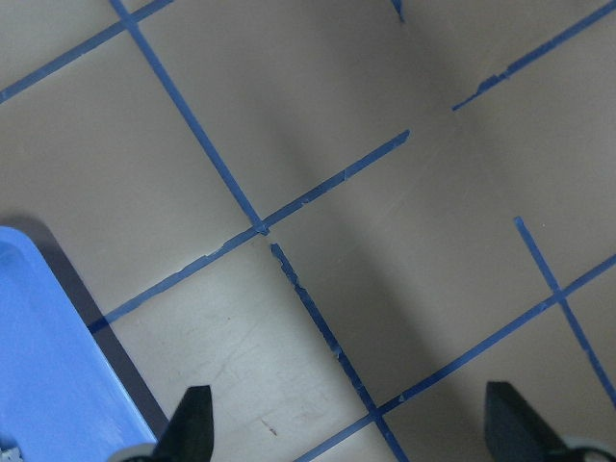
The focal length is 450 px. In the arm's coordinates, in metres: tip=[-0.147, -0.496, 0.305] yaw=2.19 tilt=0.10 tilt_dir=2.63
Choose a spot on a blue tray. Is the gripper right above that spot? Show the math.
Blue tray: at (67, 409)
Where the gripper would land: (296, 269)
Gap right in the picture ≈ -0.234 m
Gap up in the picture ≈ -0.138 m
Picture right, in the arm's axes = (cos(yaw), sin(yaw)) = (cos(2.19), sin(2.19)) = (-0.580, 0.814)
Picture up, in the arm's axes = (-sin(yaw), cos(yaw)) = (-0.814, -0.580)
Move = gap right × picture right + gap up × picture up = -0.234 × (-0.580, 0.814) + (-0.138) × (-0.814, -0.580) = (0.248, -0.110) m
Target = tip + move = (-0.147, -0.496) + (0.248, -0.110) = (0.101, -0.606) m
Distance to move = √(0.248² + (-0.110)²) = 0.271 m
Lined up (within 0.02 m)? 0.271 ≥ 0.02, so no
